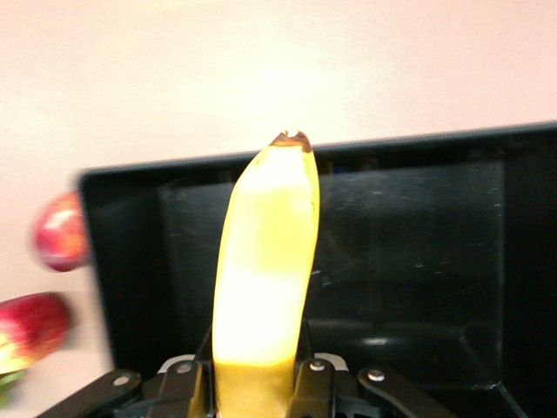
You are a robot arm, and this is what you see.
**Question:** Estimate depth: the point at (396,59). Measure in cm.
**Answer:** 26.9 centimetres

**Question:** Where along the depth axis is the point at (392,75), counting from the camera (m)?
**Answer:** 0.272 metres

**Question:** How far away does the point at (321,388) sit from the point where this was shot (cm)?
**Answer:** 10.0 centimetres

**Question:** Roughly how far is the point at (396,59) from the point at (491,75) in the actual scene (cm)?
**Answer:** 7.4 centimetres

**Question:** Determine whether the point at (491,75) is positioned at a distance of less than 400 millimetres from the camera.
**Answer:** yes

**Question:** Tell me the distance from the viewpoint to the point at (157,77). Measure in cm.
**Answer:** 30.2 centimetres

